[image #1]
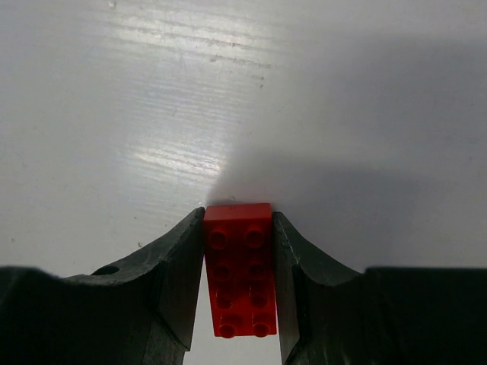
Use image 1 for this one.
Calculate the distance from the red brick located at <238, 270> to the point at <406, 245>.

Approx. 3.2 inches

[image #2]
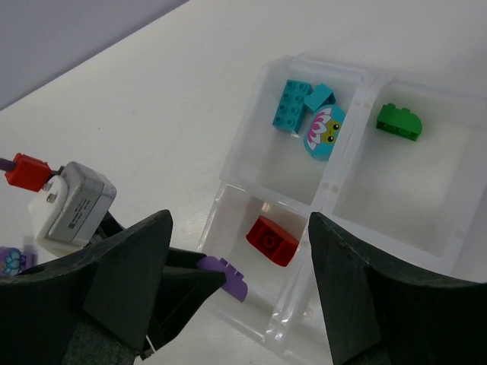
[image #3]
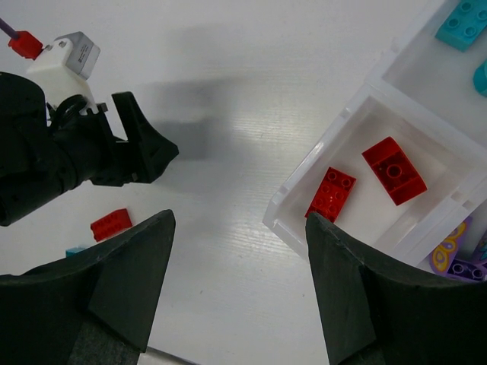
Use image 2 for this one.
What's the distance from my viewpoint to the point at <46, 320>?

Approx. 2.4 inches

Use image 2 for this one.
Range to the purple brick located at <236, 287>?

Approx. 11.9 inches

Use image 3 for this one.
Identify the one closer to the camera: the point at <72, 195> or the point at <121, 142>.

The point at <121, 142>

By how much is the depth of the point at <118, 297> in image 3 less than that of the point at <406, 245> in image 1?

2.1 inches

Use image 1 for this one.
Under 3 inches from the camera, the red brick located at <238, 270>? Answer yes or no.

No

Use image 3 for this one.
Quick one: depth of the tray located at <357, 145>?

Approx. 12.9 inches

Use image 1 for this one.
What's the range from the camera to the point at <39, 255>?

Approx. 7.2 inches

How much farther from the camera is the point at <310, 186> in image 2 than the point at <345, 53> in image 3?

2.0 inches

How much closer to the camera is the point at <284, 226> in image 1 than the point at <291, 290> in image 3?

9.7 inches

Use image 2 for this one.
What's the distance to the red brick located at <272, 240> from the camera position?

Approx. 14.0 inches

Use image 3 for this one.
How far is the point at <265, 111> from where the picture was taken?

Approx. 14.5 inches

